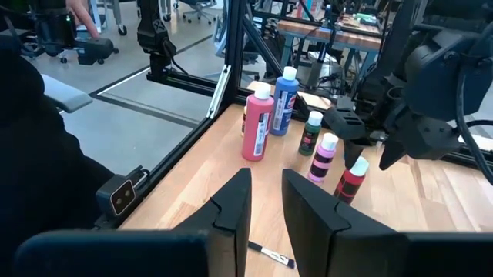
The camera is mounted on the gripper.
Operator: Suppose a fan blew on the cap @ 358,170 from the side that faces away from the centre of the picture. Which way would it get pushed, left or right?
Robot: Left
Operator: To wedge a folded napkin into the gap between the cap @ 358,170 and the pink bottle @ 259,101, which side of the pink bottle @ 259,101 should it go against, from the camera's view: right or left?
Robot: Right
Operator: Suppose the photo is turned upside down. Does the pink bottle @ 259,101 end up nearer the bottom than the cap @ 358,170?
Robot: Yes
